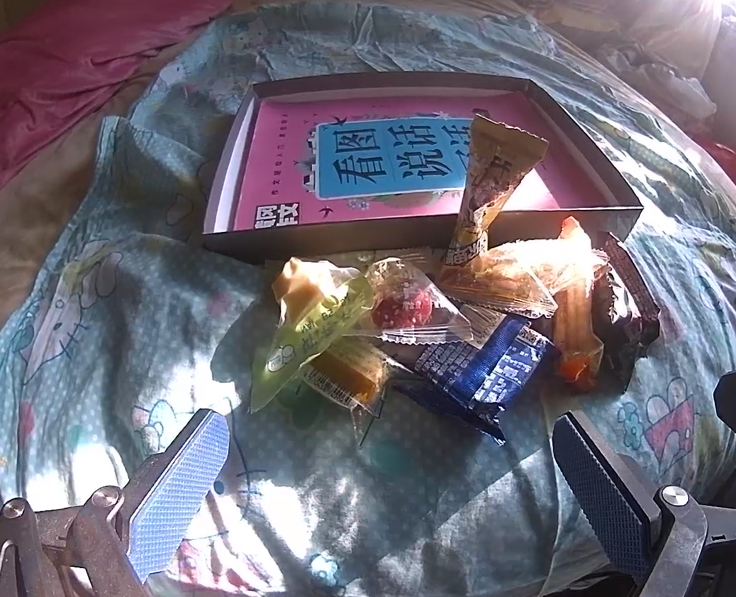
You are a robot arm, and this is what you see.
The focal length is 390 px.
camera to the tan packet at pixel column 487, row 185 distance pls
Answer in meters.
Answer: 0.181 meters
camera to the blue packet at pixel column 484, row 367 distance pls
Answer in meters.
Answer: 0.177 meters
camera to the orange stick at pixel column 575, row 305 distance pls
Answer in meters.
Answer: 0.186 meters
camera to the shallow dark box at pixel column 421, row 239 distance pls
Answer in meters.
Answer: 0.229 meters
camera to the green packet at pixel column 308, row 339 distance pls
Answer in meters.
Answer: 0.182 meters
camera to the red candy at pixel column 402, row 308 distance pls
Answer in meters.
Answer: 0.184 meters
